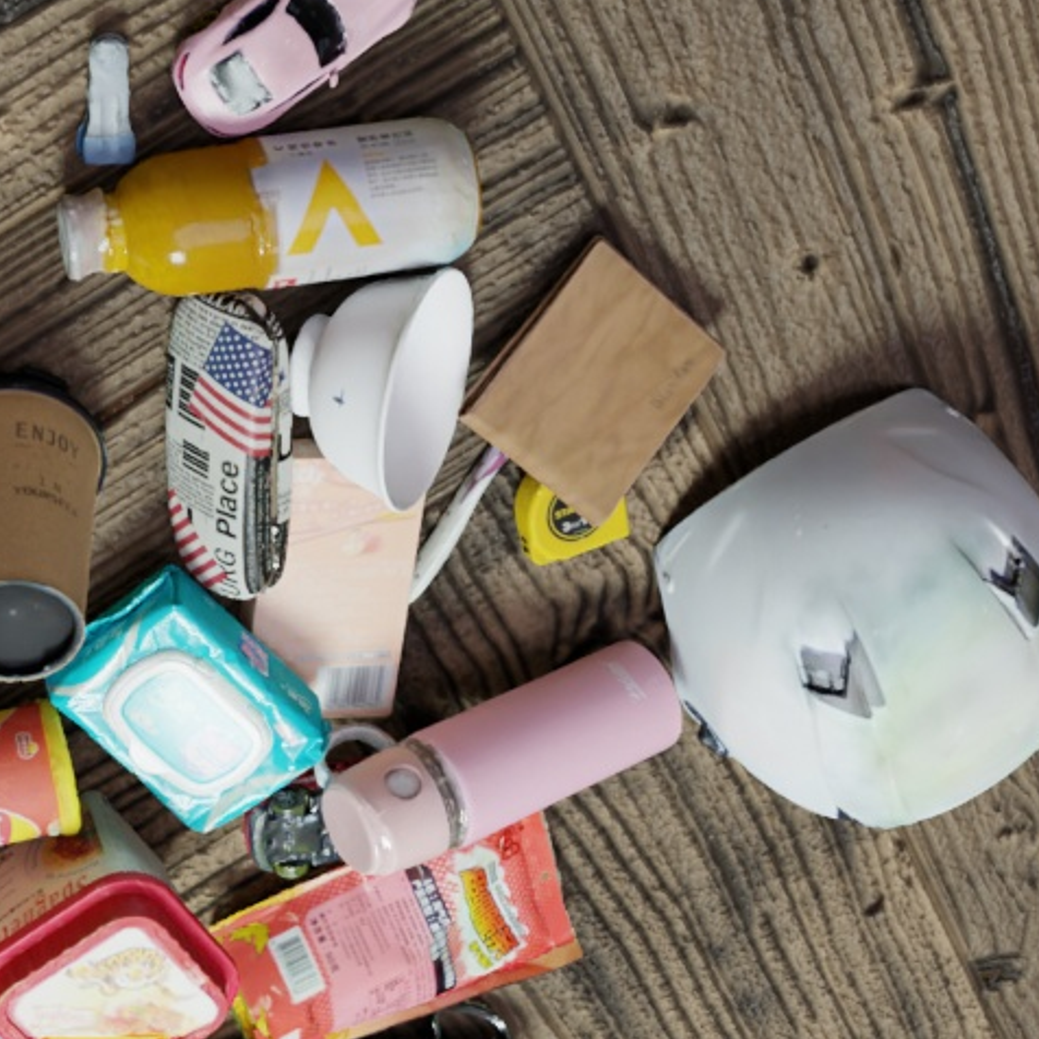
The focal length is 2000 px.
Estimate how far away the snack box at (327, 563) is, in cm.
103.9
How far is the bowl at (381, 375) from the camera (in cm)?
95.7
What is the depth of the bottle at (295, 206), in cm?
90.8
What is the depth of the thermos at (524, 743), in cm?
107.2
